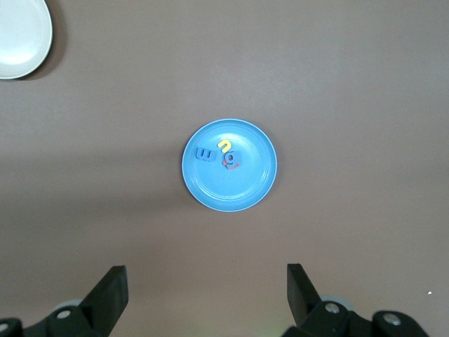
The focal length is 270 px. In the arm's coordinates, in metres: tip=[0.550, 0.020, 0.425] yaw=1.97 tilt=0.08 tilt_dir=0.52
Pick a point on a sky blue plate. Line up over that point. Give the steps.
Sky blue plate: at (242, 193)
Spot straight below the gripper: (217, 159)
Error right in the picture: about 0.054 m
Error up in the picture: about -0.076 m
Picture right, in the arm's axes = (cos(yaw), sin(yaw)) = (cos(1.97), sin(1.97)) = (-0.389, 0.921)
Picture up, in the arm's axes = (-sin(yaw), cos(yaw)) = (-0.921, -0.389)
Move = error right * picture right + error up * picture up = 0.054 * (-0.389, 0.921) + (-0.076) * (-0.921, -0.389) = (0.049, 0.079) m
Target = tip + move = (0.550, 0.020) + (0.049, 0.079) = (0.599, 0.099) m
Distance to move = sqrt(0.049^2 + 0.079^2) = 0.093 m
Lined up before the move (within 0.02 m)? 0.093 >= 0.02, so no
